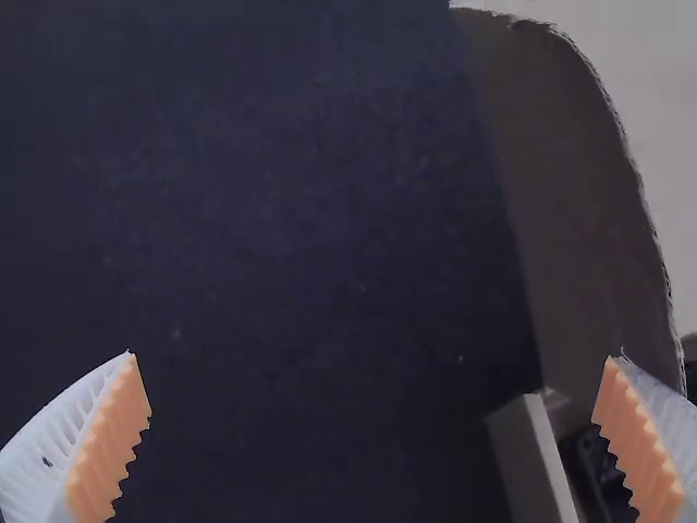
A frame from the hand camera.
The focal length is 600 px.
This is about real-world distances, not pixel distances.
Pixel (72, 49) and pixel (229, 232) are 209 mm apart.
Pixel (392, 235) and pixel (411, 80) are 99 mm apart.
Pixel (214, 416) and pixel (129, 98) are 204 mm apart.
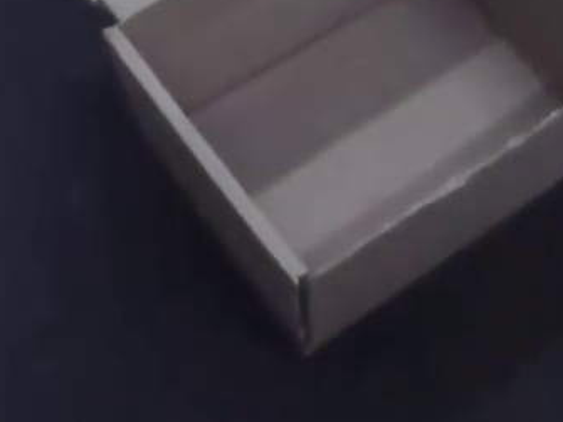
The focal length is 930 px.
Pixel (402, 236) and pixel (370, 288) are 39 mm apart.
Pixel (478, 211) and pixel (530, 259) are 47 mm apart.
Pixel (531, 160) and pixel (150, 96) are 143 mm apart.
